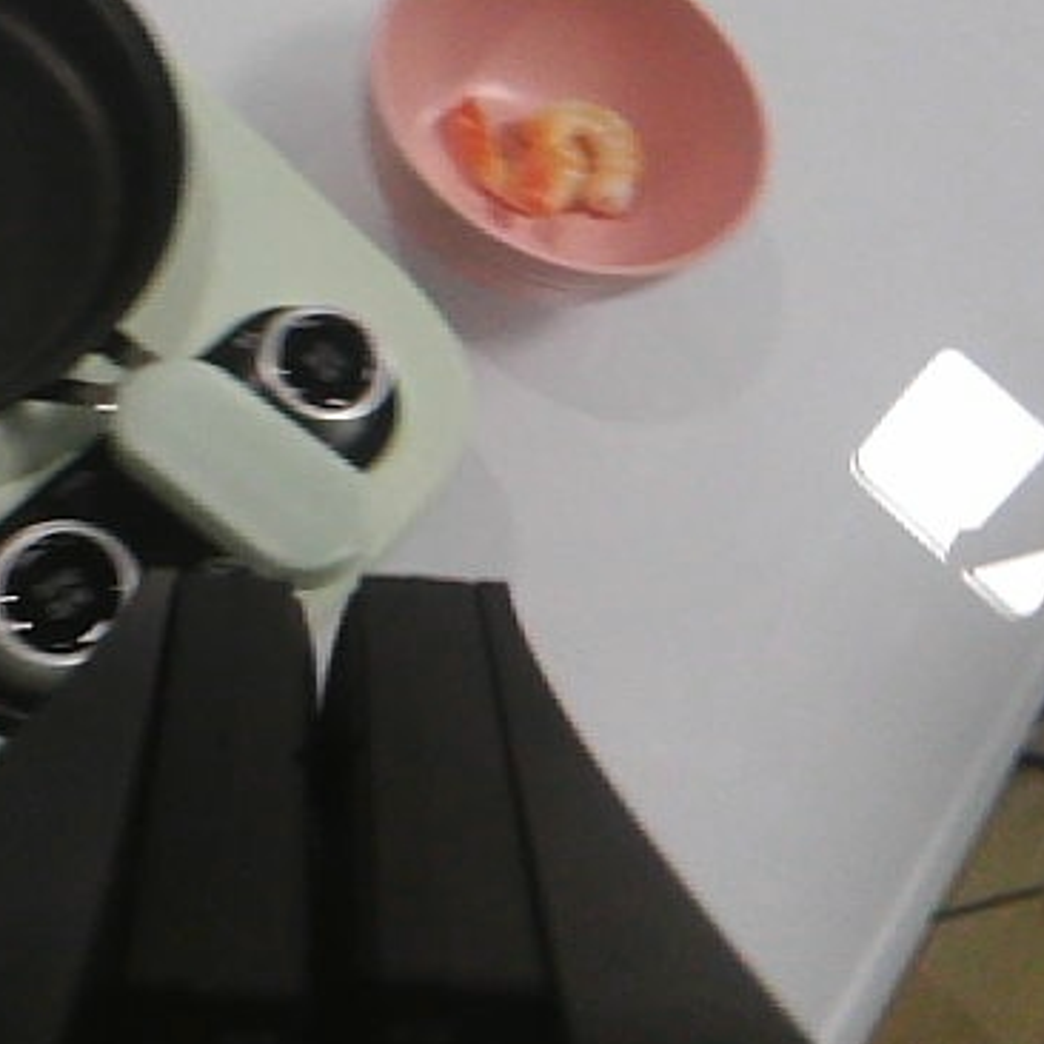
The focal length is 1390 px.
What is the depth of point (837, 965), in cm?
38.6
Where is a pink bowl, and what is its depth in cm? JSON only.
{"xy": [512, 18], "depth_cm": 47.9}
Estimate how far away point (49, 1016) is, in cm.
6.5
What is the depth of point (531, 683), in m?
0.100
